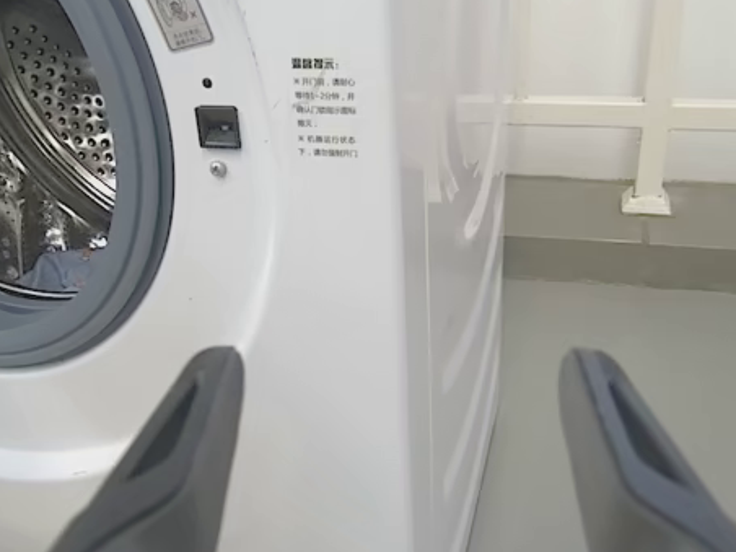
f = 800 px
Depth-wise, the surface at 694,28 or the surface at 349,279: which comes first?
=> the surface at 349,279
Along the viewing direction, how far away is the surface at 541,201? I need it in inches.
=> about 47.9 in
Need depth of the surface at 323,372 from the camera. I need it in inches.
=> about 16.2 in
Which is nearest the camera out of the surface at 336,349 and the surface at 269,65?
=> the surface at 269,65
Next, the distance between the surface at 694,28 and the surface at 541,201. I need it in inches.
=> about 12.6 in
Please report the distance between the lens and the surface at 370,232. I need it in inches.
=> about 14.4 in
